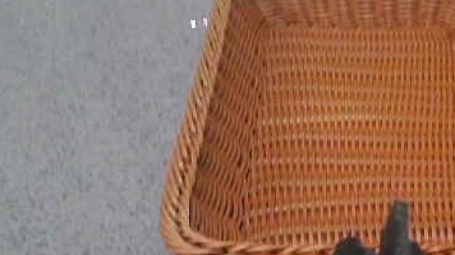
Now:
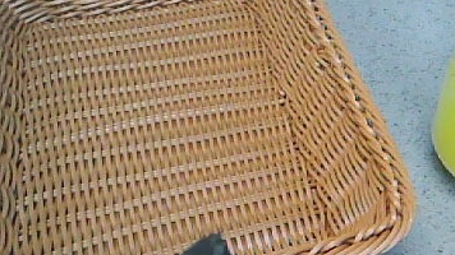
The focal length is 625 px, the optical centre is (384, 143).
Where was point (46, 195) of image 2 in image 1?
[273, 161]
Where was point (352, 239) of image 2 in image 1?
out of view
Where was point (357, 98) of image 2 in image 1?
out of view
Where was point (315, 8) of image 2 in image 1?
out of view
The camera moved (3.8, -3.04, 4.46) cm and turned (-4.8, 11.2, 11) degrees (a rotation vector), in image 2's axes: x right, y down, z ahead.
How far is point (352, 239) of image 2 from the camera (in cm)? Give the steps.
In image 1: out of view, so can't triangulate
Depth by eye ≈ 30.5 cm
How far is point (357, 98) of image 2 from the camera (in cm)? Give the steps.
In image 1: out of view, so can't triangulate
Depth by eye ≈ 37.4 cm
